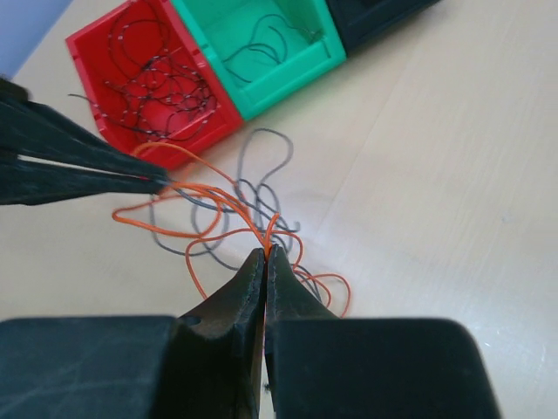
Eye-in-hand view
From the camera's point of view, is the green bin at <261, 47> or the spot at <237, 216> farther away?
The green bin at <261, 47> lies farther out.

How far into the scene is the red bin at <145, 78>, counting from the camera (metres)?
Looks like 0.42 m.

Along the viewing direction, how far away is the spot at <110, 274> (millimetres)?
Depth: 356 mm.

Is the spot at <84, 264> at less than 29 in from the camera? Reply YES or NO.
YES

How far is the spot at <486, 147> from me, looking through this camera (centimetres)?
Looks like 31 cm.

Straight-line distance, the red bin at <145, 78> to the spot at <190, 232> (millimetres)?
That's roughly 210 mm.

